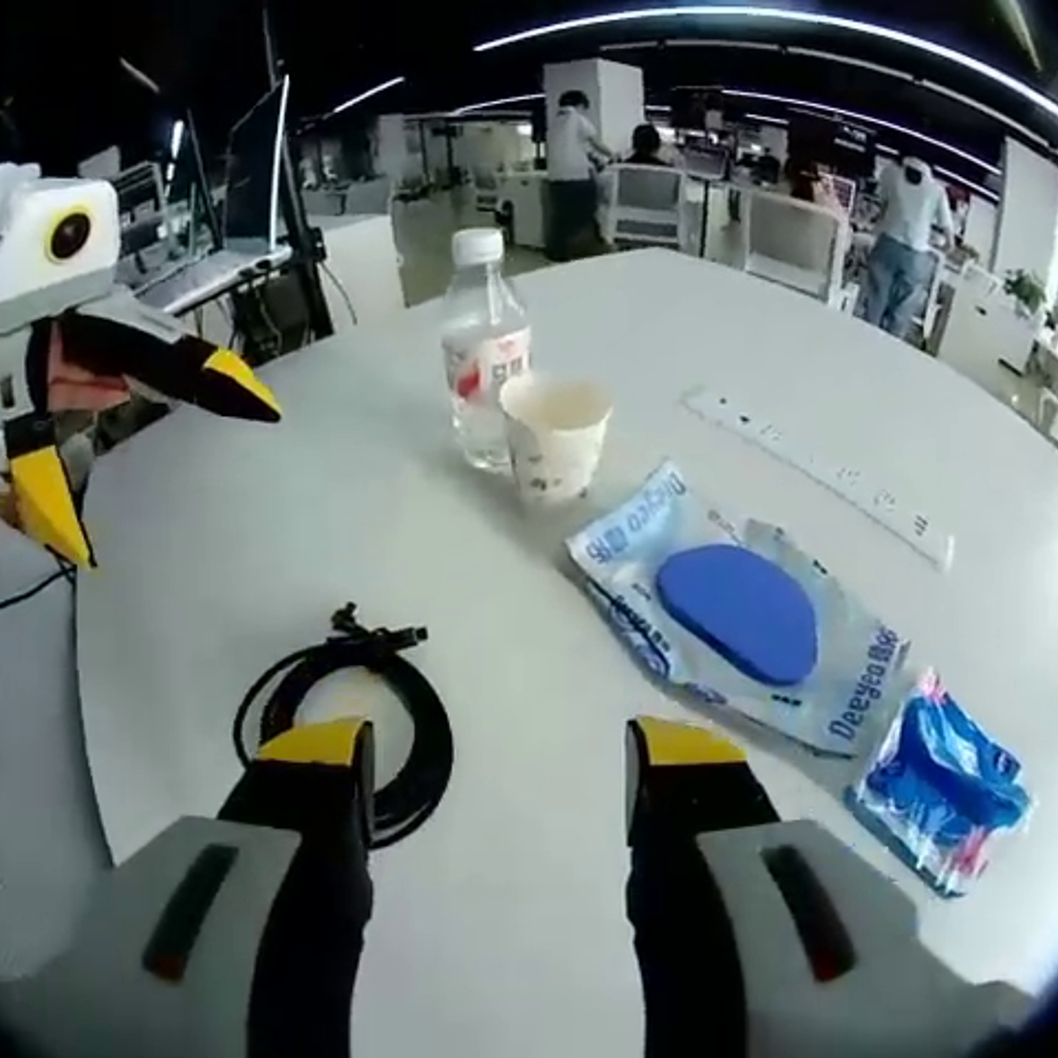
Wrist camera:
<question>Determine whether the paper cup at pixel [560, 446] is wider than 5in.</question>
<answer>No</answer>
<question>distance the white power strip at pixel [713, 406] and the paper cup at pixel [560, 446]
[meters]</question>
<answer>About 0.231m, straight-line.</answer>
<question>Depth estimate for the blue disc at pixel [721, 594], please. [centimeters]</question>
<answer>Estimated at 23.6cm.</answer>
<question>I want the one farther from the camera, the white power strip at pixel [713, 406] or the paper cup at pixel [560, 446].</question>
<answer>That would be the white power strip.</answer>
